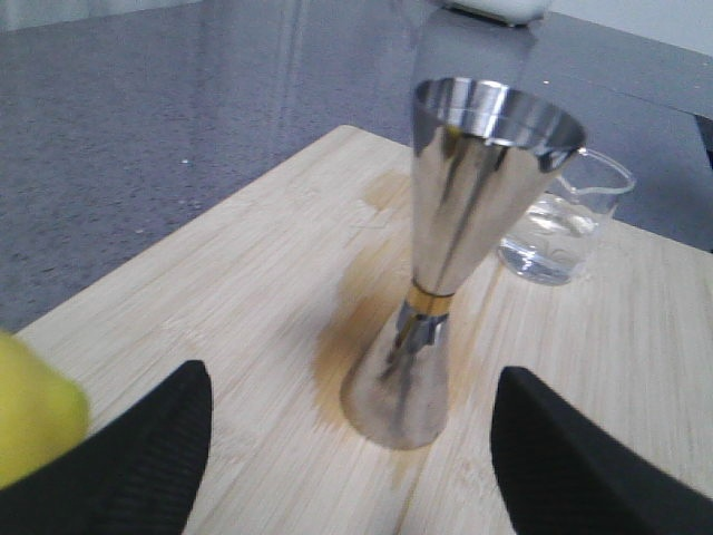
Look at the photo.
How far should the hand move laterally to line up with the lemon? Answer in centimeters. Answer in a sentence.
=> I'd say 6.8 cm to the left.
